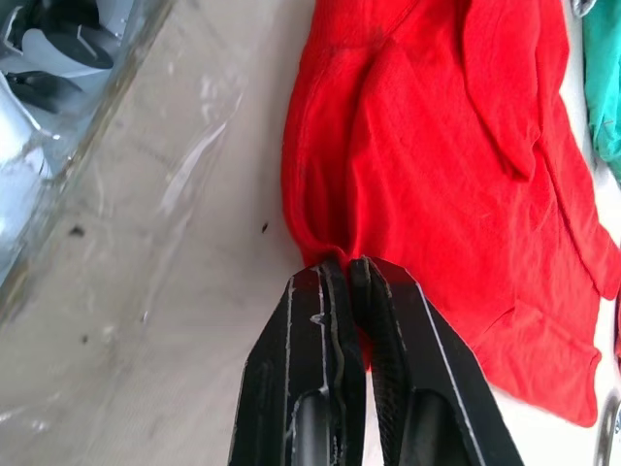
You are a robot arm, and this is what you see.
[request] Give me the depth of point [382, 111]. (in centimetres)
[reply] 11.9 centimetres
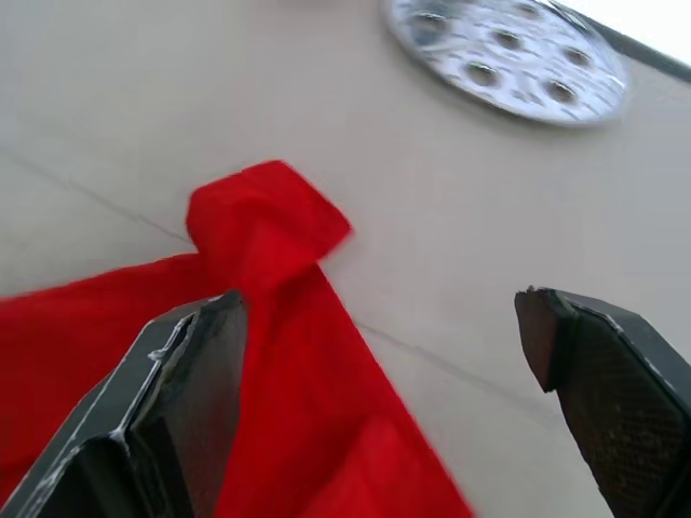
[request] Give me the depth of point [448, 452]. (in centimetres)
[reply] 15.3 centimetres
